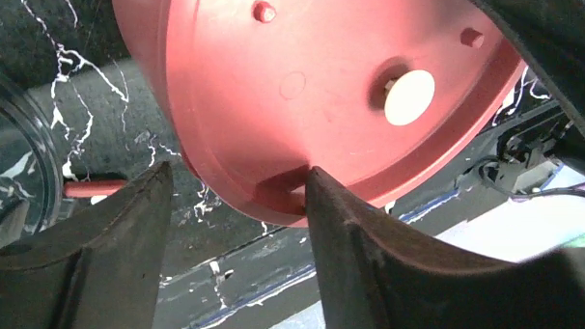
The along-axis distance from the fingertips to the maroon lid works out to 1.1 cm.
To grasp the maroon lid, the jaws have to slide right.
